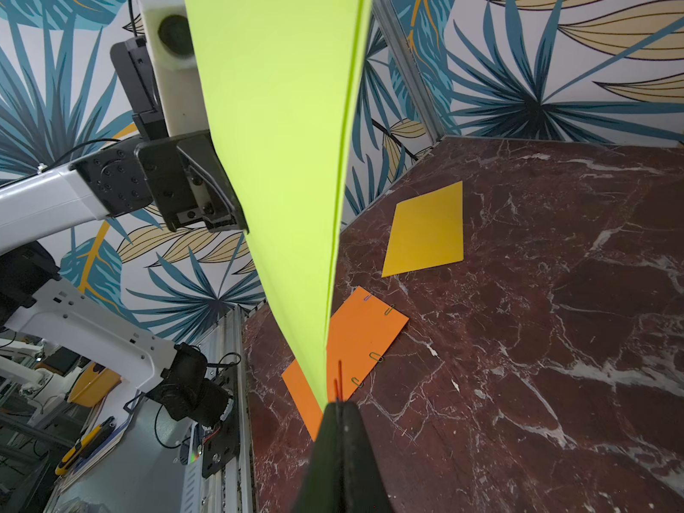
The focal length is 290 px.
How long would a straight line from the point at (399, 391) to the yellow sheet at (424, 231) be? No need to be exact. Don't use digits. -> twenty-nine centimetres
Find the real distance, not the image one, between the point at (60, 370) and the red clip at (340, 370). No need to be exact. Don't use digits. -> one hundred thirty centimetres
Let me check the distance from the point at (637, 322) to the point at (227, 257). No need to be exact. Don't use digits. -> seventy-six centimetres
